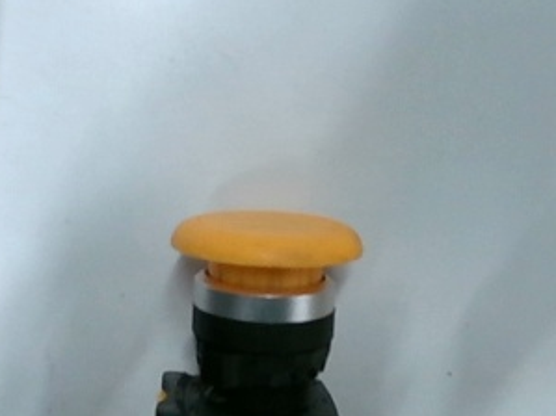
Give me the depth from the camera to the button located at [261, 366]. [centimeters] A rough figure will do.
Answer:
15cm
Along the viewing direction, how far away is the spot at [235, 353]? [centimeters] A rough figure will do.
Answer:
15cm
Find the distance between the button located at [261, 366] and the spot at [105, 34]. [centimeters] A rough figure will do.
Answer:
8cm
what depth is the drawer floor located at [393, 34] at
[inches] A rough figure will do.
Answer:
7in
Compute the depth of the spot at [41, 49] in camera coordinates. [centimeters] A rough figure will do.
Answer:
17cm
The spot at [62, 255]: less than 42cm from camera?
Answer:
yep
